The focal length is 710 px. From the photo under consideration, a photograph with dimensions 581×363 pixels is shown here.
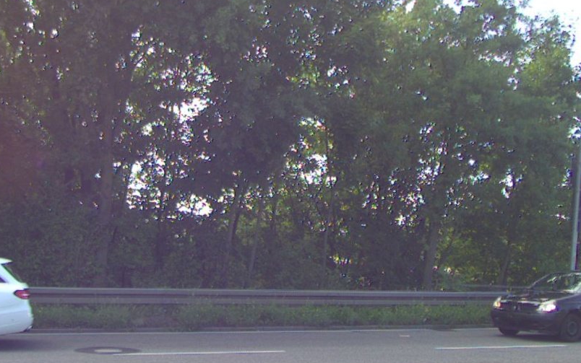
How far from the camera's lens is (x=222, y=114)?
15.4m

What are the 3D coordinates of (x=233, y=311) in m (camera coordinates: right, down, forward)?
(-1.22, 2.69, 15.22)

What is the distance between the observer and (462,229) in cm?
2649

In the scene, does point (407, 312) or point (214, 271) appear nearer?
point (407, 312)

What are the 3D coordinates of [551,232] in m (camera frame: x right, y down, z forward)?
(10.41, 2.13, 31.78)

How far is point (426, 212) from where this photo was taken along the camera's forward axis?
897 inches

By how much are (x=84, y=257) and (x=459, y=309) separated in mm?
9364

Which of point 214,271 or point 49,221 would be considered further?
point 214,271

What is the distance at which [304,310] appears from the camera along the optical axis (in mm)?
15927

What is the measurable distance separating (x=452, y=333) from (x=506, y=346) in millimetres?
2001

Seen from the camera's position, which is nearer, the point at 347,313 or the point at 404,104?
the point at 347,313

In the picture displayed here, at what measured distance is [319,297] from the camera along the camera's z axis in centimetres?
1670

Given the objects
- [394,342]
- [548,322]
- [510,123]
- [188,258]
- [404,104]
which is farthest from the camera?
[510,123]

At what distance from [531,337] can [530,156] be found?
8.44 metres

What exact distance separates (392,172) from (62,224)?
11582mm

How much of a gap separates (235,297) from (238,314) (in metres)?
0.45

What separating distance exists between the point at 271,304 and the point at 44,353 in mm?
7054

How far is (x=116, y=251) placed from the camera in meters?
18.1

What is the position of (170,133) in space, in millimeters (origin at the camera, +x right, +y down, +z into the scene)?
(-3605, -1413, 21302)

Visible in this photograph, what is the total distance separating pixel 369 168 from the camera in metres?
29.5

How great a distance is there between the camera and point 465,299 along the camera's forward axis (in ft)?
60.8

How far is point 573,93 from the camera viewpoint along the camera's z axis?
86.6ft

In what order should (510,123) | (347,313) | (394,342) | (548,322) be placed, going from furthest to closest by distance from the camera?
(510,123)
(347,313)
(548,322)
(394,342)
